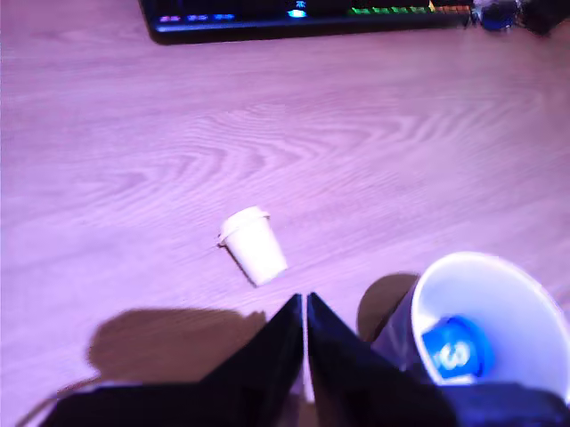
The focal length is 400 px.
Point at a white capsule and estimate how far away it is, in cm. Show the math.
Position in the image: (253, 246)
Edge pixels: (231, 215), (279, 273)
Size in the image = √((279 − 231)² + (273 − 215)²) = 75 px
Physical size ≈ 4.8 cm
Depth = focal length × physical size ÷ size in the image = 400 × 4.8 ÷ 75 = 25.6 cm
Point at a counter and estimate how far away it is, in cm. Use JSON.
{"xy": [373, 142], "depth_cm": 34.8}
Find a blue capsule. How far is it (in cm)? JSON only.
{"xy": [456, 349], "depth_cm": 22.6}
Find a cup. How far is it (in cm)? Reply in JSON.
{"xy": [484, 293], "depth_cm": 22.6}
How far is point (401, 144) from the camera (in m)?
0.354
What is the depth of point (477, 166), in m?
0.357
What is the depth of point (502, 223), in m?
0.328
